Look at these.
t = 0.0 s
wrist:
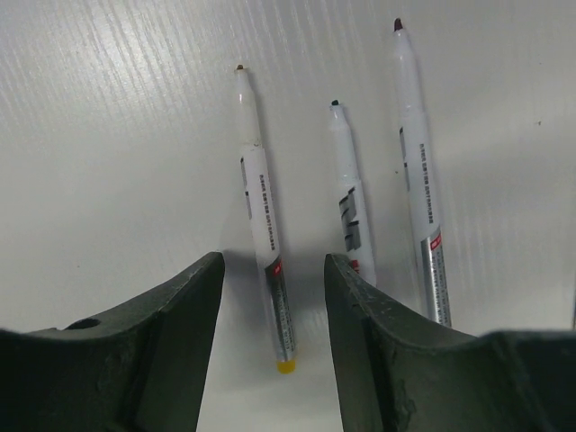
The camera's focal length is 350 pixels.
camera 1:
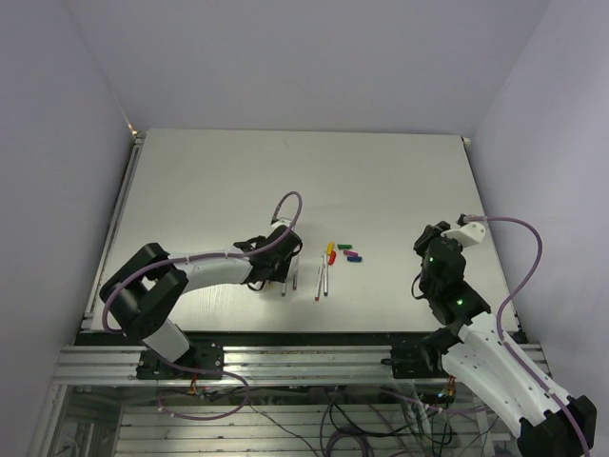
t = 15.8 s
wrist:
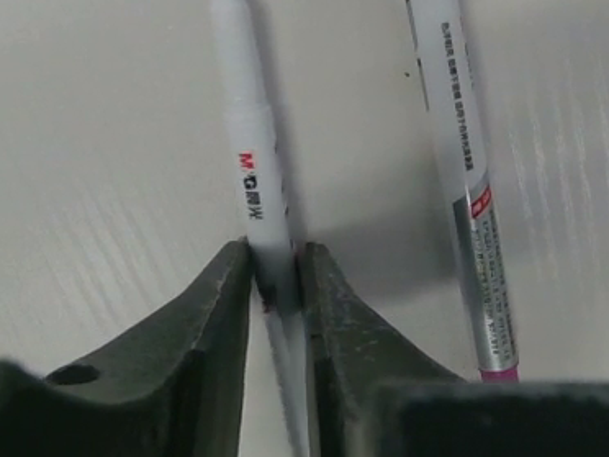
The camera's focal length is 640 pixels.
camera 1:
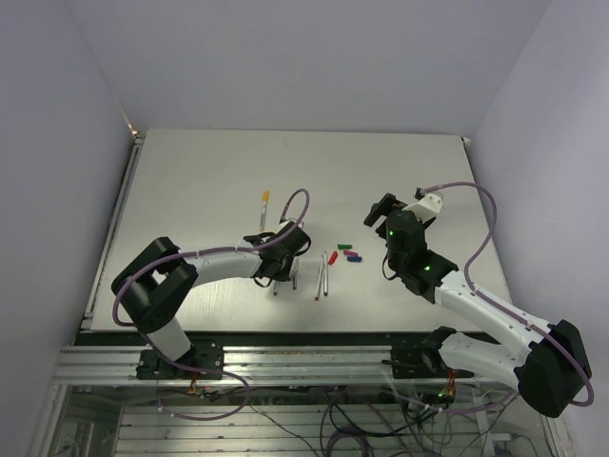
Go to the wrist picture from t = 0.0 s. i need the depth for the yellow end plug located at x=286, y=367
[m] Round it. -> 0.16 m
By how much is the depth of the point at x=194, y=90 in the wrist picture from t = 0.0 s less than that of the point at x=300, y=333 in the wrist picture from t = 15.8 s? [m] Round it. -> 0.02 m
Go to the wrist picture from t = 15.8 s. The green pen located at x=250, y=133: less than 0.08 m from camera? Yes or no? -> No
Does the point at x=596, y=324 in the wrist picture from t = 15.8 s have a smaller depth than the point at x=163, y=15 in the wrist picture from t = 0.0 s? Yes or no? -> No
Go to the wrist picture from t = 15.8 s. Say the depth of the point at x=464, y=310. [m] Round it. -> 0.16 m
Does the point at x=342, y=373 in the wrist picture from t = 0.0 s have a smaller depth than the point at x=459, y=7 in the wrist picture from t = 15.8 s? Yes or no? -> Yes
